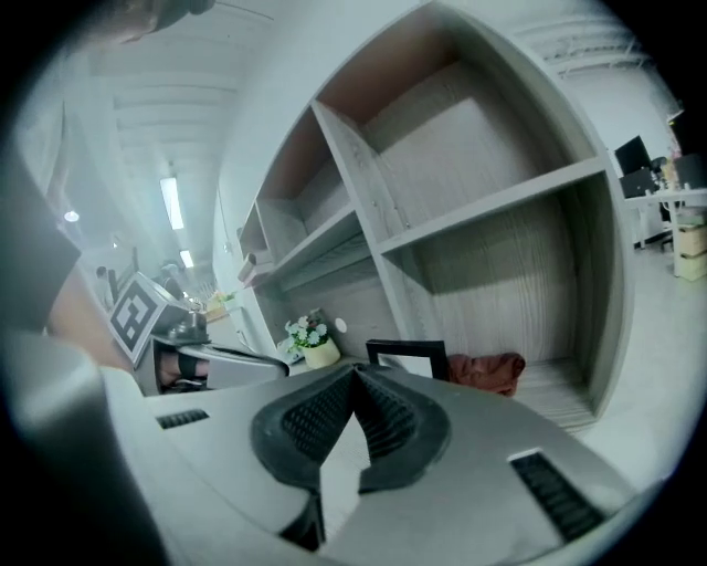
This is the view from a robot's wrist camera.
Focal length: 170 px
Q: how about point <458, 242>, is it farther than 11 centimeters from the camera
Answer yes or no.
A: yes
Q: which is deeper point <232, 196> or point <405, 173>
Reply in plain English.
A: The farther one is point <232, 196>.
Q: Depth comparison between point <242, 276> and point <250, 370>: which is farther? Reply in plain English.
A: It's point <242, 276>.
